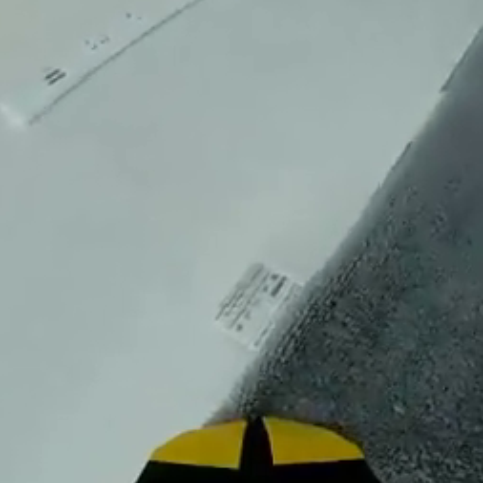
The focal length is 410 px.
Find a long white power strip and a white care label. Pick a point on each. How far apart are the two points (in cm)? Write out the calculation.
Long white power strip: pixel (41, 88), depth ~ 23.6 cm
White care label: pixel (256, 306), depth ~ 14.7 cm
Difference in the image plane ~ 20.2 cm
Depth difference = 23.6 - 14.7 = 8.9 cm
Distance = sqrt(difference in the image plane**2 + depth difference**2) = sqrt(20.2**2 + 8.9**2) = 22.1 cm
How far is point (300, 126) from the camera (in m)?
0.185
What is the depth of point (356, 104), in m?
0.188
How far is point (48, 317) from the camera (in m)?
0.154
